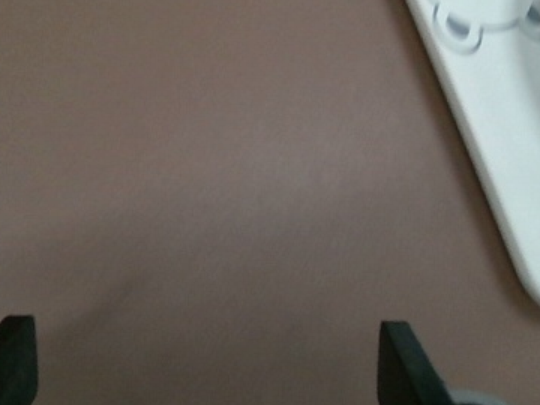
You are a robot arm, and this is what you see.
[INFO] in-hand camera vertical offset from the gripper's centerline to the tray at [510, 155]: up by 1.4 in
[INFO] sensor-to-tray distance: 12.9 in
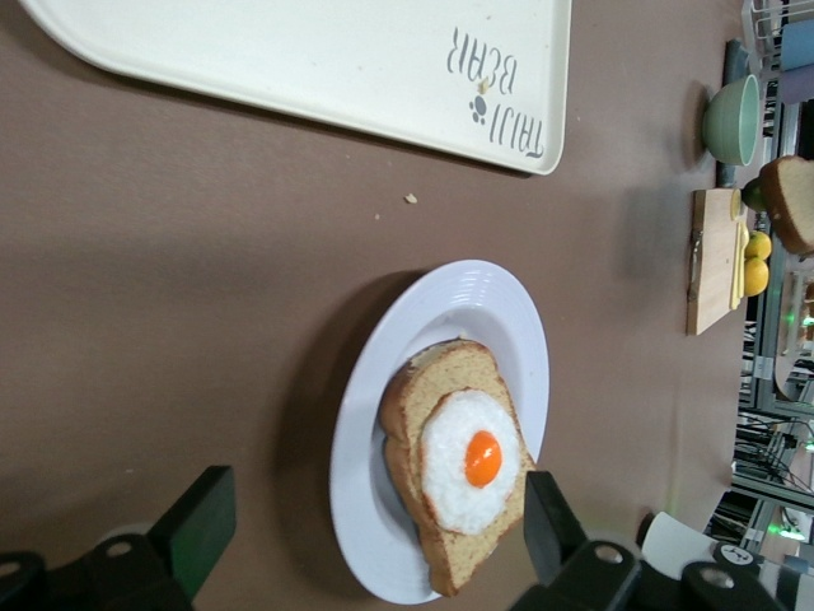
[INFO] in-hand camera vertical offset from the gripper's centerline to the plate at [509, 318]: up by 1.6 in
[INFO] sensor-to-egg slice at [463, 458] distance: 12.0 in
